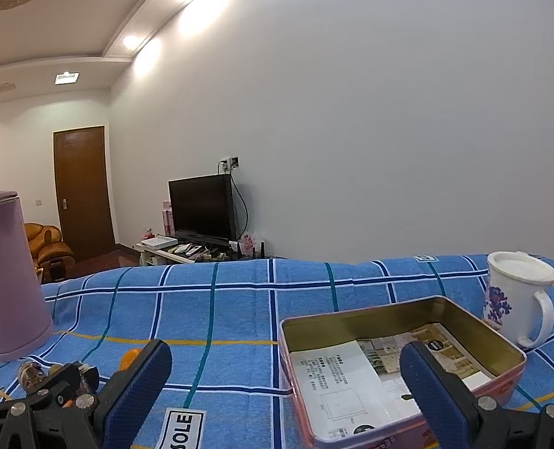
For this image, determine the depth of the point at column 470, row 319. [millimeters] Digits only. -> 225
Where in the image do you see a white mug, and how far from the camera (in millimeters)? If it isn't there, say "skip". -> column 516, row 295, 205 millimetres
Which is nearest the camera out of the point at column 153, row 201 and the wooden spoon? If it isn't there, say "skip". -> skip
